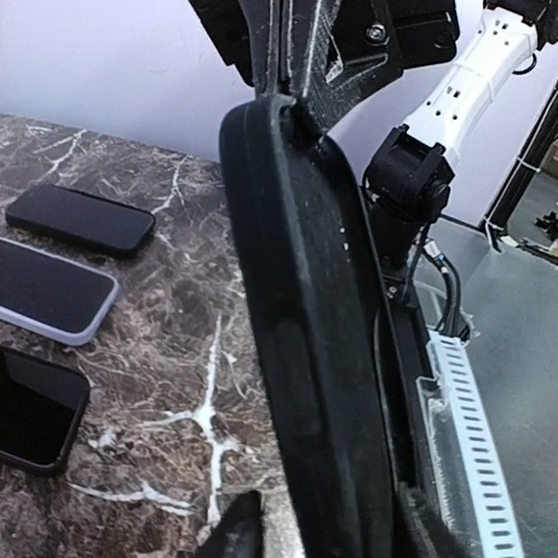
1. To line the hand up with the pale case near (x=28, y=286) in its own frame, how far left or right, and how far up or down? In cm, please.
left by 23 cm; down by 2 cm
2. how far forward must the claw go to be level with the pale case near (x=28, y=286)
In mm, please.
182 mm
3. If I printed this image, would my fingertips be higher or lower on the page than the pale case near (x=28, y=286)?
lower
